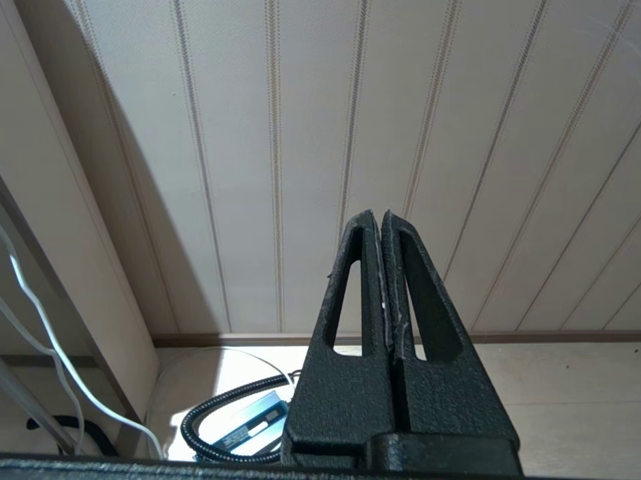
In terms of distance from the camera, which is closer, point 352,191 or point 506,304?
point 352,191

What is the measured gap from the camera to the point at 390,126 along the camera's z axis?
0.761m

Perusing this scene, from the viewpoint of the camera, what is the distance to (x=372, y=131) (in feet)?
2.521

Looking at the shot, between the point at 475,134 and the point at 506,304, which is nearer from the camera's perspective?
the point at 475,134

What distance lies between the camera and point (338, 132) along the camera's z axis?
0.772 meters

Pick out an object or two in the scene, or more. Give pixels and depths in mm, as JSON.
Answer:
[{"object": "panelled wall", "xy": [511, 133], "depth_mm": 761}]

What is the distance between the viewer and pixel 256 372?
3.836 feet

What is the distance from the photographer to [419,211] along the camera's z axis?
905mm

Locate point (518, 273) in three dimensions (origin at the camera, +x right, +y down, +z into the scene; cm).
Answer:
(49.2, 8.4, 104.4)

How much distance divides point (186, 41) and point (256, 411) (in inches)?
31.76

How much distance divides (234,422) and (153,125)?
2.257 feet

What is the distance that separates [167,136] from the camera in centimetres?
78.0

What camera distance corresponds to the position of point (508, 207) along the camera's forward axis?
887 millimetres

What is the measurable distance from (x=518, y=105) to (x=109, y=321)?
0.868 m

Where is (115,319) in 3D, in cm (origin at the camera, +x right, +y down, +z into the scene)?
(-42.3, 16.4, 90.6)

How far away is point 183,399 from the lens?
44.01 inches

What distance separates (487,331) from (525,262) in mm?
313

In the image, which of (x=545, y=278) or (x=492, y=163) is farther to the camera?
(x=545, y=278)
